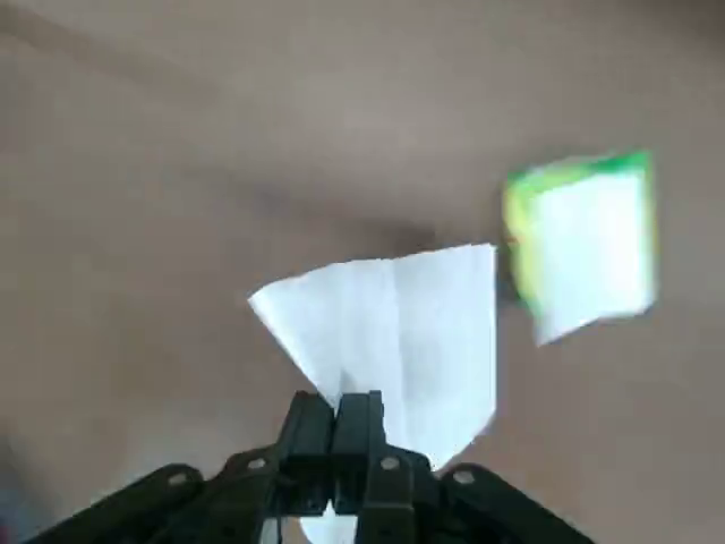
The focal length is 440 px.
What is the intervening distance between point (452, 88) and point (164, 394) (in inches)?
16.60

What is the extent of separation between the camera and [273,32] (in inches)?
14.86

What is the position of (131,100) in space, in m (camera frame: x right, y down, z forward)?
(-0.213, -0.160, 0.395)

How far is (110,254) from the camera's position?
16.95 inches

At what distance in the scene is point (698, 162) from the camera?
39.4cm

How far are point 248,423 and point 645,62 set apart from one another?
0.513m

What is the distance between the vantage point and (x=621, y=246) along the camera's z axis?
0.342 metres

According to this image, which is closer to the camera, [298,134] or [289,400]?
[298,134]

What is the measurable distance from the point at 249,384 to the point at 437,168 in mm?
291

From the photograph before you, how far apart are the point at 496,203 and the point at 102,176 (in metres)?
0.373

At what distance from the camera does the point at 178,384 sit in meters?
0.464

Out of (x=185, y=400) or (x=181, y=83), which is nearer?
(x=181, y=83)

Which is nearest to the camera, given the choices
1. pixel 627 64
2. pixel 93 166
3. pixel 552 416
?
pixel 627 64

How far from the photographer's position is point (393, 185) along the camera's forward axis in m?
0.407

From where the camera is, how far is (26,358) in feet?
1.515

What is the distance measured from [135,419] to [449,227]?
1.291ft

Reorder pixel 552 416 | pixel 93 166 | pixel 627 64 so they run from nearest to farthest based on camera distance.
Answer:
1. pixel 627 64
2. pixel 93 166
3. pixel 552 416

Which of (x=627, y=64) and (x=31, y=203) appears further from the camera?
(x=31, y=203)

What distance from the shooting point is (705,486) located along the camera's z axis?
0.476 meters

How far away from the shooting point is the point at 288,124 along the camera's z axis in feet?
1.300

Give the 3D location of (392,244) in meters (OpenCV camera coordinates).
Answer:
(0.025, -0.031, 0.421)

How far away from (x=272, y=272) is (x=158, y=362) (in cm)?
16.0

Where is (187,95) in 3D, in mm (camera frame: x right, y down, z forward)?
(-161, -163, 393)
